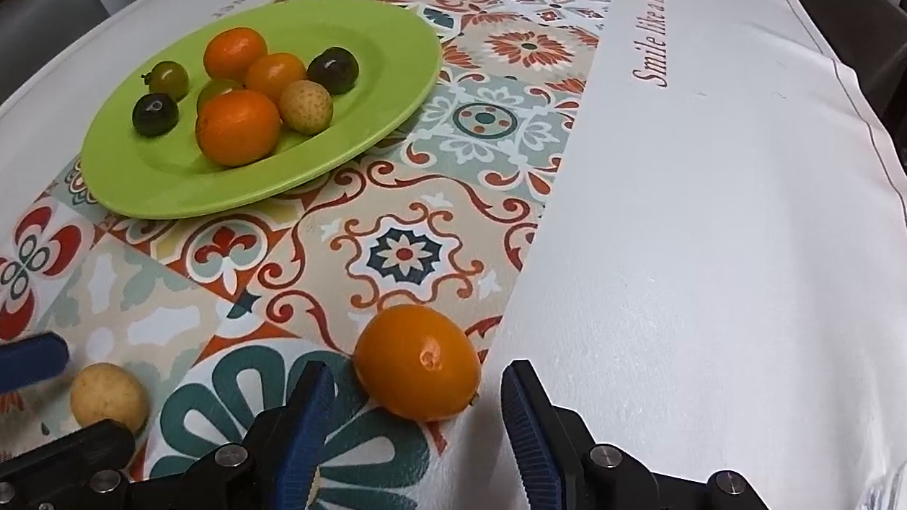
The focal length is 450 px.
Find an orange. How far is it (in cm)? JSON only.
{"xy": [412, 358], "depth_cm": 11.5}
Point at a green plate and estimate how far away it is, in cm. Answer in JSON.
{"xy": [148, 179], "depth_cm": 18.4}
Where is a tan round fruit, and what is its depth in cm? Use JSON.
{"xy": [304, 104], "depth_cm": 19.0}
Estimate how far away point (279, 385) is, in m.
0.14
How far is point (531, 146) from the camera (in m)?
0.20
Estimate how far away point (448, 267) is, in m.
0.16
